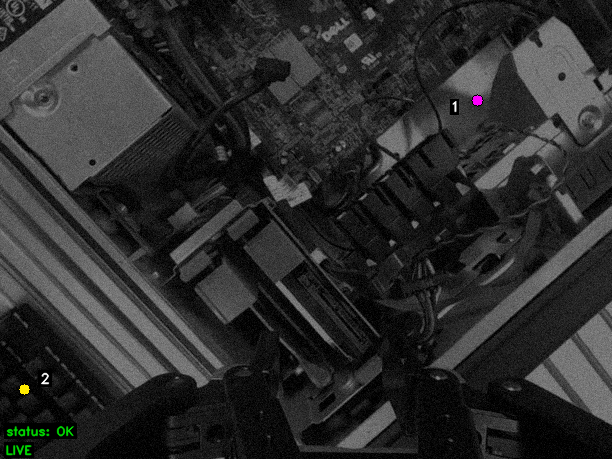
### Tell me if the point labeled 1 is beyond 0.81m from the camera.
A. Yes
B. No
B.

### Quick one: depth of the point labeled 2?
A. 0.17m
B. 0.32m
B.

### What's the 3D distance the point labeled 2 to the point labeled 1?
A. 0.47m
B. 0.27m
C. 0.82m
A.

